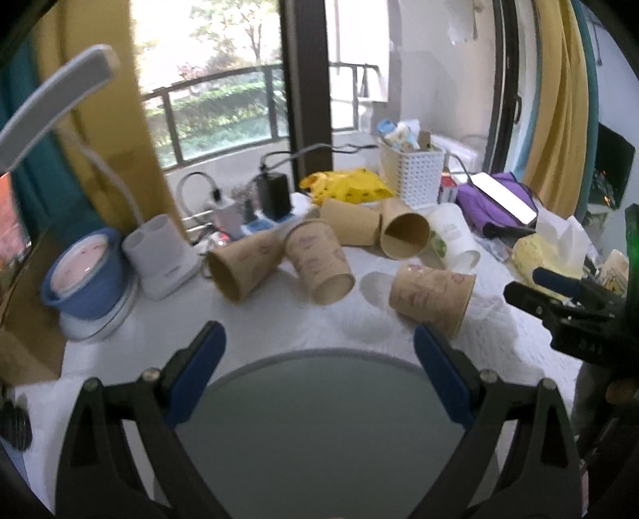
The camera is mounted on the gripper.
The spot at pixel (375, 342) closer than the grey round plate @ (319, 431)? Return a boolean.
False
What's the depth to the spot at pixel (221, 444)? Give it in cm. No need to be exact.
Maybe 16 cm.
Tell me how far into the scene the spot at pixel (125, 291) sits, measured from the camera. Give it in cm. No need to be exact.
I'd say 28 cm.
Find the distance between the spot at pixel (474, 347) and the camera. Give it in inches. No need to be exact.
The depth is 9 in.
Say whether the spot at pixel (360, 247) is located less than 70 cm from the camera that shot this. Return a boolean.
True
